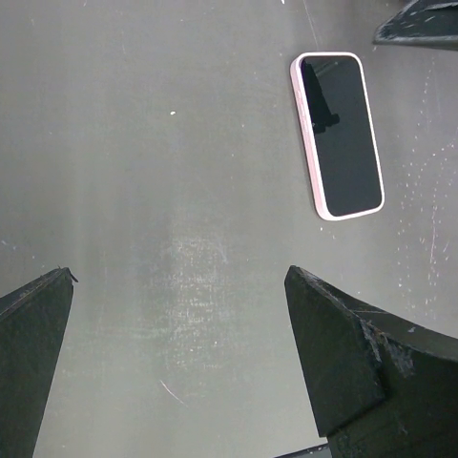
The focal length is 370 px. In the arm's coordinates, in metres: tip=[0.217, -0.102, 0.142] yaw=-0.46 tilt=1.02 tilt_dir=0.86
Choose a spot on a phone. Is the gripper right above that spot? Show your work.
Phone: pixel (327, 80)
Going straight down, the gripper lands at: (113, 272)
Error right in the image ≈ 0.190 m
Error up in the image ≈ 0.172 m
Image right, in the arm's axes = (cos(yaw), sin(yaw)) = (cos(-0.46), sin(-0.46)) = (0.896, -0.444)
Image up, in the arm's axes = (-sin(yaw), cos(yaw)) = (0.444, 0.896)
Move = error right · image right + error up · image up = 0.190 · (0.896, -0.444) + 0.172 · (0.444, 0.896) = (0.247, 0.070) m
Goal = tip + move = (0.217, -0.102) + (0.247, 0.070) = (0.464, -0.032) m
Length of the move = √(0.247² + 0.070²) = 0.257 m
Lined up (within 0.02 m)? 0.257 ≥ 0.02, so no
